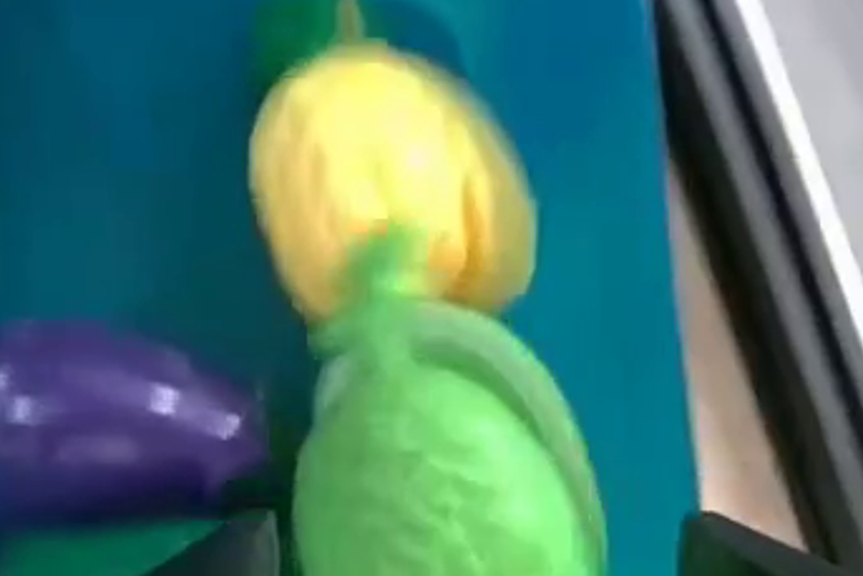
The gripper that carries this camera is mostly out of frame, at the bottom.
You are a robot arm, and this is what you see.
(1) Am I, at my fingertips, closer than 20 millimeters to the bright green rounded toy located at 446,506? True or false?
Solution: True
